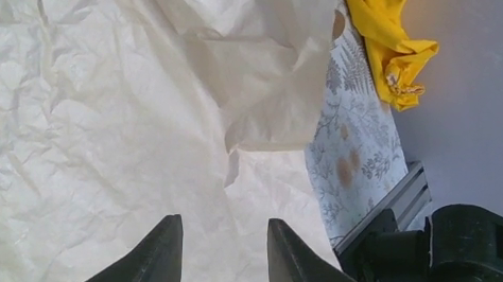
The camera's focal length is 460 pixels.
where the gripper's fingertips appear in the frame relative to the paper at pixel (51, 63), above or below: Below.
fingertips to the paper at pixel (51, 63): 16.9 centimetres.
